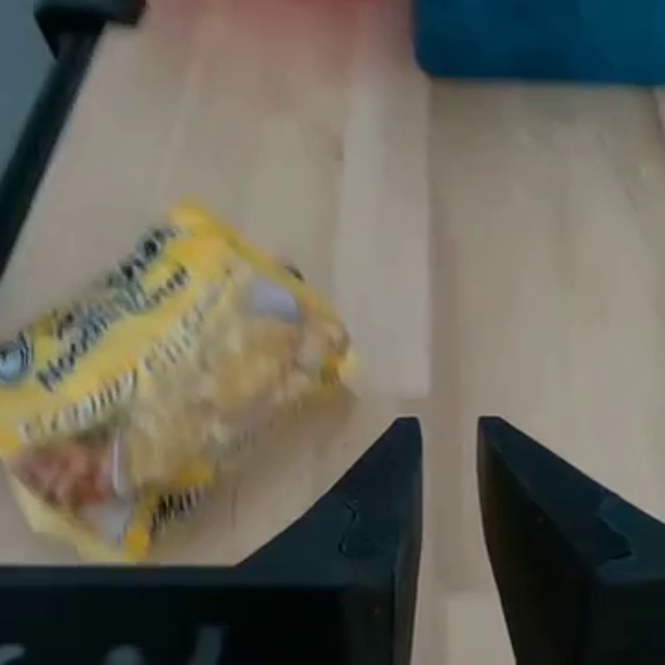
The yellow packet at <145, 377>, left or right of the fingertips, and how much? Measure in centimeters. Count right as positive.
-10.1
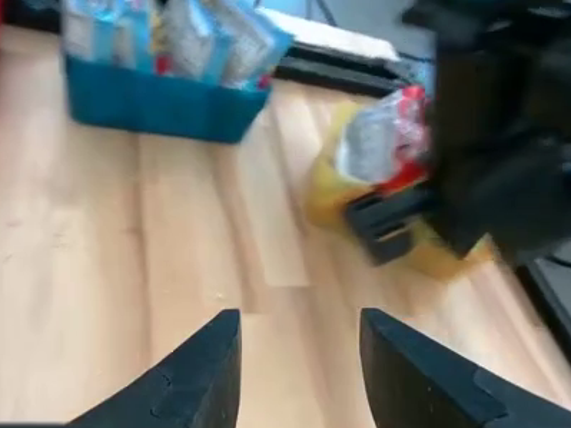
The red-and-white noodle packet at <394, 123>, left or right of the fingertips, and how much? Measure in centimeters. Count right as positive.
+9.7
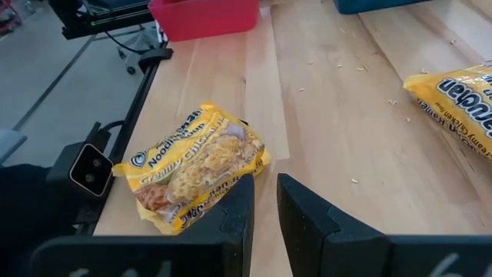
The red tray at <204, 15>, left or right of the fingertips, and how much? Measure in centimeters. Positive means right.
-7.8
